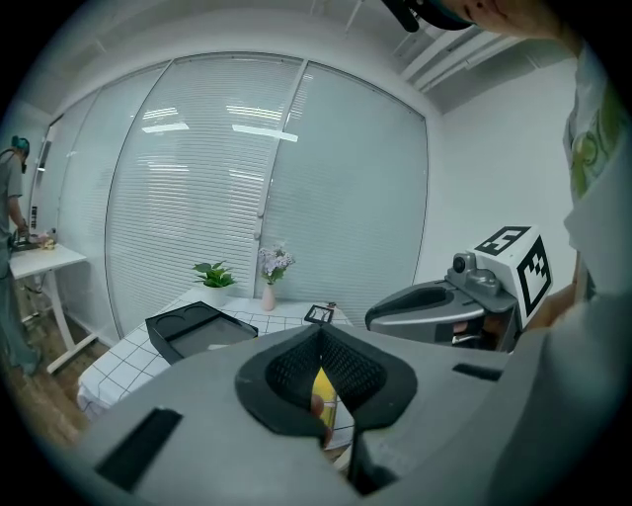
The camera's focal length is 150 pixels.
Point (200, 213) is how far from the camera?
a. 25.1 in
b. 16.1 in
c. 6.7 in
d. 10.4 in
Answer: a.
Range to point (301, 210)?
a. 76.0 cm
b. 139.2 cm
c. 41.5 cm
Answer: a.
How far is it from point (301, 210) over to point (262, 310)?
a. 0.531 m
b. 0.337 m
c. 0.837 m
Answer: a.
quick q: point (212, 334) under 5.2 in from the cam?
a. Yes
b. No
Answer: b.
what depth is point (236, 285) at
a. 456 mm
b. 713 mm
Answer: b.
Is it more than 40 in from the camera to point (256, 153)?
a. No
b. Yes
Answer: a.
